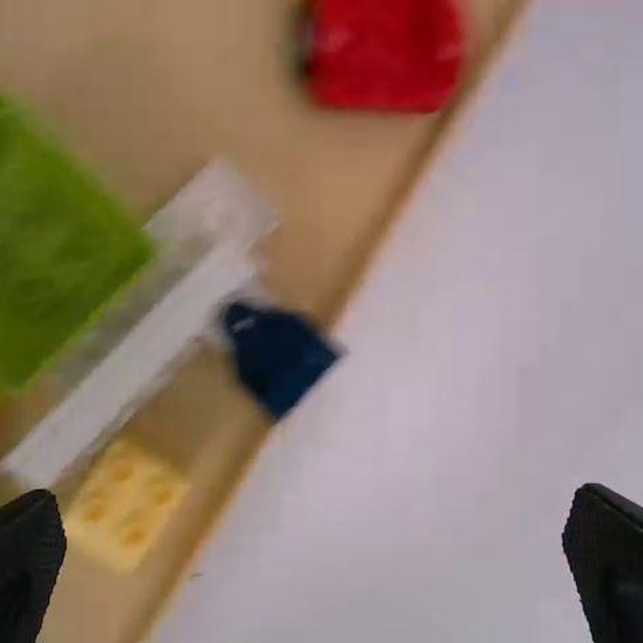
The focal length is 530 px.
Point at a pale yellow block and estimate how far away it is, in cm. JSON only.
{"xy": [126, 504], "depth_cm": 18.6}
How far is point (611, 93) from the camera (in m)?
0.235
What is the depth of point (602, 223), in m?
0.238
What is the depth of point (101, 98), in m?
0.195
